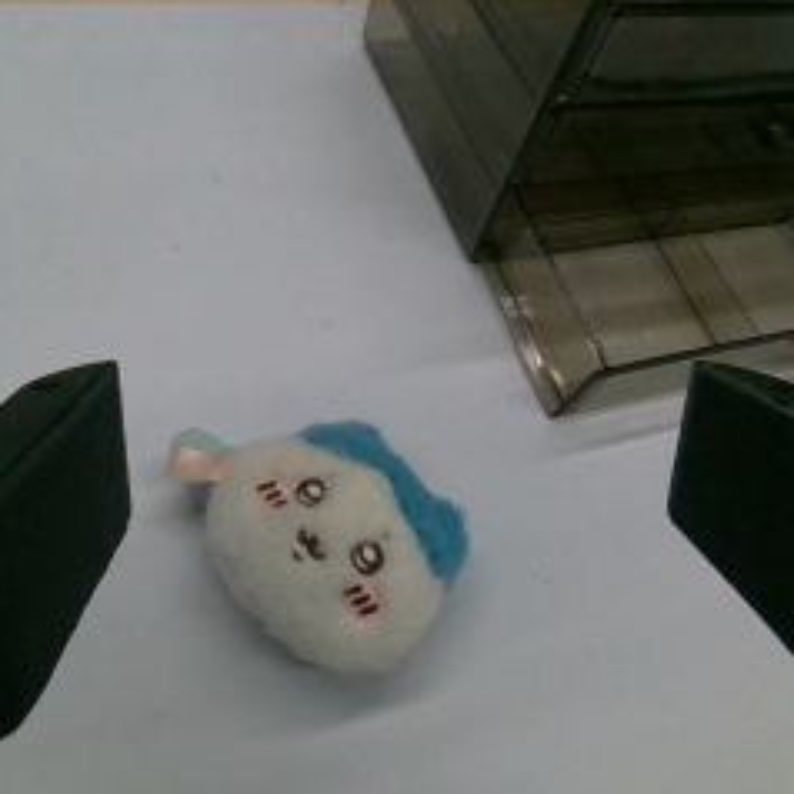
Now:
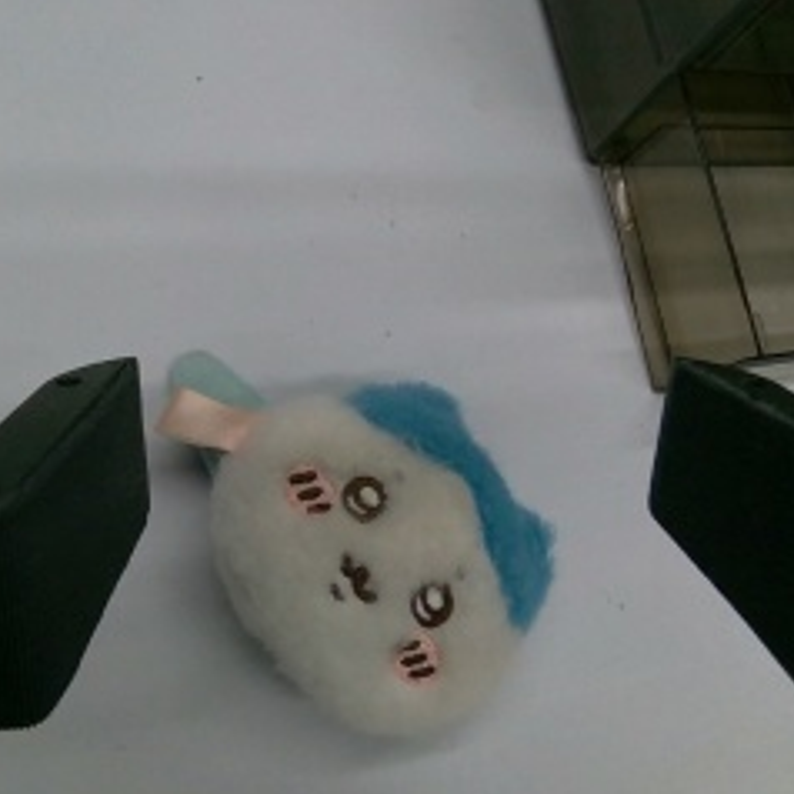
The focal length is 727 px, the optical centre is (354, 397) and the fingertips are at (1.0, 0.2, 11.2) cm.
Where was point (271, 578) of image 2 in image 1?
[250, 554]
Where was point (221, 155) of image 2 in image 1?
[195, 294]
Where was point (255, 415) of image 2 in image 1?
[232, 454]
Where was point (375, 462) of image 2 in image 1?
[315, 467]
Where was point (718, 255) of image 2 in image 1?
[574, 314]
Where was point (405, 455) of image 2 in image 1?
[335, 460]
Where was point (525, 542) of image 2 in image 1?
[438, 516]
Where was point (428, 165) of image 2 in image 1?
[349, 281]
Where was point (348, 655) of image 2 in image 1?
[311, 600]
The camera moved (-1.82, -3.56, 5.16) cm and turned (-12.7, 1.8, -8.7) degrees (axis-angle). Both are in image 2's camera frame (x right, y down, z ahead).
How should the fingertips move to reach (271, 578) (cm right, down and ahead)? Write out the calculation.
Same point in image 1: (250, 554)
Lens distortion: small
With the camera's turn undone = (250, 554) rotated by (12.7, -1.8, 8.7) degrees = (219, 373)
Disparity in y = 373 - 578 = -205 px
Pixels from centre = 373 - 397 = -24 px
Depth = (focal length * move down - pixels from centre * move ahead) / disparity = (727 * (-3.56) - (-24) * 5.16) / (-205) = (-2588.12 - (-123.84)) / (-205) = -2464.28 / (-205) = 12.0 cm
Right of the camera = (x - centre x) * depth / focal length = (271 - 354) * 12.0 / 727 = -1.4 cm
Down from the camera = (y - centre y) * depth / focal length = (578 - 397) * 12.0 / 727 = 3.0 cm
From the fingertips = (right, down, depth) - fingertips = (-1.4, 3.0, 12.0) - (1.0, 0.2, 11.2) = (-2.4, 2.8, 0.8) cm
Between the fingers? no
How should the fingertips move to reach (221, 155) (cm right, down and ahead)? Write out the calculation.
Same point in image 1: (195, 294)
Lens distortion: small
With the camera's turn undone = (195, 294) rotated by (12.7, -1.8, 8.7) degrees = (192, 93)
Disparity in y = 93 - 155 = -62 px
Pixels from centre = 93 - 397 = -304 px
Depth = (focal length * move down - pixels from centre * move ahead) / disparity = (727 * (-3.56) - (-304) * 5.16) / (-62) = (-2588.12 - (-1568.64)) / (-62) = -1019.48 / (-62) = 16.4 cm
Right of the camera = (x - centre x) * depth / focal length = (221 - 354) * 16.4 / 727 = -3.0 cm
Down from the camera = (y - centre y) * depth / focal length = (155 - 397) * 16.4 / 727 = -5.5 cm
From the fingertips = (right, down, depth) - fingertips = (-3.0, -5.5, 16.4) - (1.0, 0.2, 11.2) = (-4.0, -5.7, 5.2) cm
Between the fingers? no
